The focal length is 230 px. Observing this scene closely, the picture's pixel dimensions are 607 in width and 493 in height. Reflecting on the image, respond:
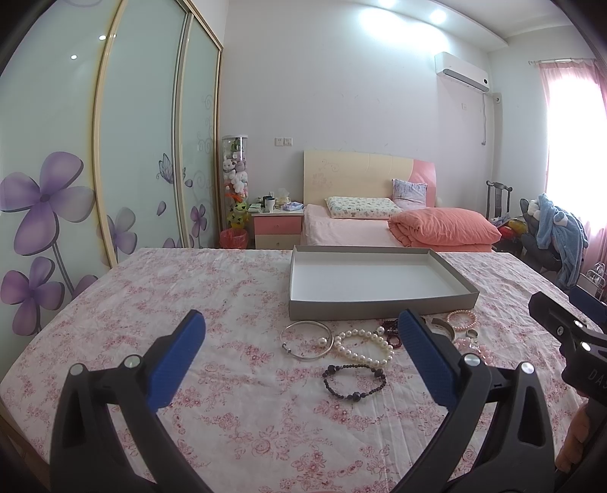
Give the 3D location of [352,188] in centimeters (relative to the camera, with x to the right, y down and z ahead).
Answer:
(50.0, -59.9, 226.9)

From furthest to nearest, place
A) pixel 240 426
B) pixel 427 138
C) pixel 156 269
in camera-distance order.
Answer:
pixel 427 138
pixel 156 269
pixel 240 426

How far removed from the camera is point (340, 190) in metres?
2.273

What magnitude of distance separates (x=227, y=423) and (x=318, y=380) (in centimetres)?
10.7

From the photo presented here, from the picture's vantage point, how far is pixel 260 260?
1.667 ft

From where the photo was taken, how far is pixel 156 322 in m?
0.289

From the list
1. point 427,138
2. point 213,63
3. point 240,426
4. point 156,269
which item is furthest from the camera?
point 427,138

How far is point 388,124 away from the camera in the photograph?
211.2 centimetres

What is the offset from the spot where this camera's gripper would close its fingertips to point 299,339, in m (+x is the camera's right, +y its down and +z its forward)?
(-0.004, 0.084, 0.157)

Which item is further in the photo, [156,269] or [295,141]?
[295,141]

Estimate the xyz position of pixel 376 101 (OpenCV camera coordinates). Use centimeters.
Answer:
(77.5, -154.6, 201.9)

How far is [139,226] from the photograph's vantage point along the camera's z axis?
40.38 inches

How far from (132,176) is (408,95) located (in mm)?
2647

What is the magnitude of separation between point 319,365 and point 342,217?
1.746 metres

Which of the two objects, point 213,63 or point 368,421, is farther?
point 213,63

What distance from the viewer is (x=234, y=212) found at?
7.101 feet

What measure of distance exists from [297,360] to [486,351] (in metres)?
0.269

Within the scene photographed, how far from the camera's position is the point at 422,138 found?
85.39 inches

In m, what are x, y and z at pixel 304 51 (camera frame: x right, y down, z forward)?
(0.015, -2.048, 1.785)

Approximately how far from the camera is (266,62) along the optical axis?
1.820 m

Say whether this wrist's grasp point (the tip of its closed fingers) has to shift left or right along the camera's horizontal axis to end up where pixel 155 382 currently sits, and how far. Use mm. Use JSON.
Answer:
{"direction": "left", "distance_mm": 49}

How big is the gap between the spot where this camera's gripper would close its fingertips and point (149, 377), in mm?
90

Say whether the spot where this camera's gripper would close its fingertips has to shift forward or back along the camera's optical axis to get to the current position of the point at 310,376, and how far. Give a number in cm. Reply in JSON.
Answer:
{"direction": "forward", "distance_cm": 9.9}

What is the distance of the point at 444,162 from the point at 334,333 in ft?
9.180

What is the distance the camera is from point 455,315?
12.48 inches

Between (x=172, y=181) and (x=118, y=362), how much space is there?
1.448 m
